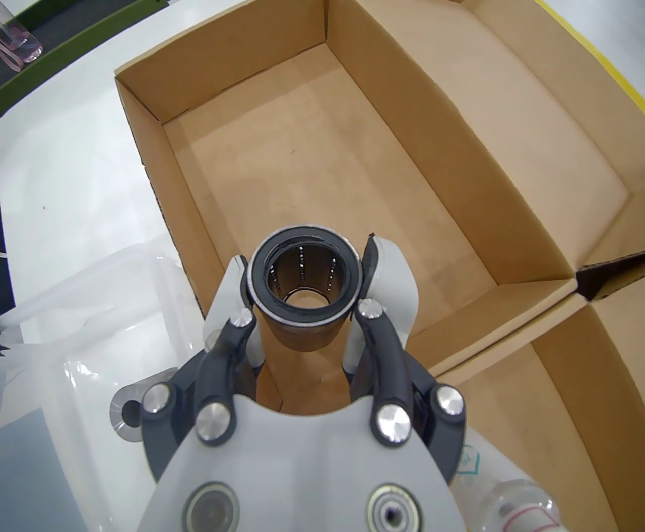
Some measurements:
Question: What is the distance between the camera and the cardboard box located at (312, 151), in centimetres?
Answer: Roughly 22.9 centimetres.

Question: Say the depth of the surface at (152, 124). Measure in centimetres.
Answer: Roughly 22.8 centimetres.

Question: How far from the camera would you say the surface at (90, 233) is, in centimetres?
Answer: Roughly 24.3 centimetres.

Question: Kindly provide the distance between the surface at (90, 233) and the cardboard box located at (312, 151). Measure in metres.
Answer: Roughly 0.243 metres.

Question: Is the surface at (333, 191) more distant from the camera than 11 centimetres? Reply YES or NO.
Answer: YES.

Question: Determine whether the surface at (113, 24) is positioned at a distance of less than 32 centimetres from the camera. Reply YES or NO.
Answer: NO.

